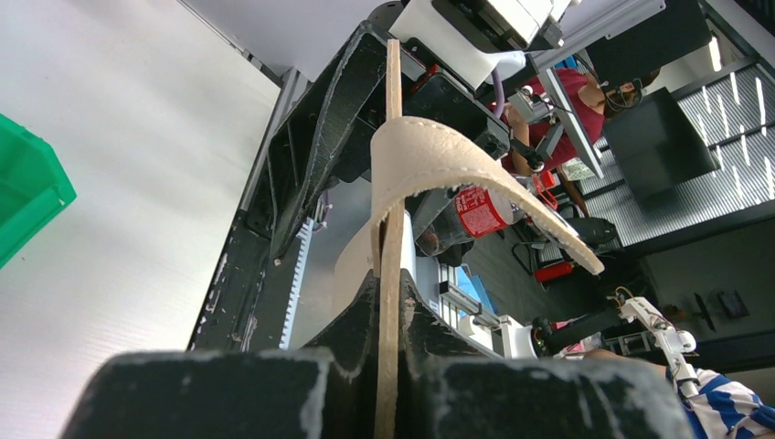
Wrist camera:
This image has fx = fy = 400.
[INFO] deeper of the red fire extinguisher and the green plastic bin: The red fire extinguisher
